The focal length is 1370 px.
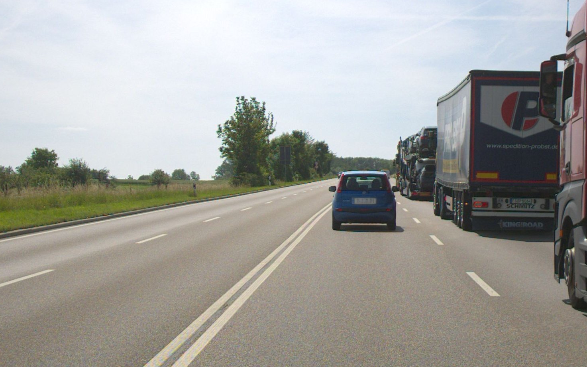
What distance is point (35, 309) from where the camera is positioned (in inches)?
597

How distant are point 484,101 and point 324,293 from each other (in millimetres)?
15827

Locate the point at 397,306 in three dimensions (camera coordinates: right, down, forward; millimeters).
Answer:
(1192, 1407, 15740)

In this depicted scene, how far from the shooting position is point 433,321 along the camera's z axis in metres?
14.1

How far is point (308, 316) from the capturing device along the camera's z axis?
47.4ft

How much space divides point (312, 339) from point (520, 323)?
2736mm

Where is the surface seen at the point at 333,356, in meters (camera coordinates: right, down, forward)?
(0.33, 1.42, 11.28)

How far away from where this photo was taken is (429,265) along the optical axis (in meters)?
22.3

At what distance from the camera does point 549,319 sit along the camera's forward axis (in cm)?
1448

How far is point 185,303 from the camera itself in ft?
52.0

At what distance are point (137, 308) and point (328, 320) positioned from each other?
7.72 ft

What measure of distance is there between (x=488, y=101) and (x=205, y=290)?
15952mm

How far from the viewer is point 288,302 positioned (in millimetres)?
15908

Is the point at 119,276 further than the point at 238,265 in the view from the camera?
No

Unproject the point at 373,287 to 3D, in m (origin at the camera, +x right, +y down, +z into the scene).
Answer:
(1.07, 1.37, 18.22)

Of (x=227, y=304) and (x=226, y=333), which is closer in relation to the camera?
(x=226, y=333)

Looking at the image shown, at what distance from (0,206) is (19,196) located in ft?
12.0

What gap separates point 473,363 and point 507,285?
25.7ft

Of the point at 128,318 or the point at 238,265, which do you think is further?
the point at 238,265

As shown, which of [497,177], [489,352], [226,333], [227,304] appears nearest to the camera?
[489,352]

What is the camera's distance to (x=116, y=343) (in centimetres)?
1232

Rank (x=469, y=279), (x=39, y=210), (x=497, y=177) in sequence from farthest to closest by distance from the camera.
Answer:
(x=39, y=210)
(x=497, y=177)
(x=469, y=279)

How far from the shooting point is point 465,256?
24.9 m
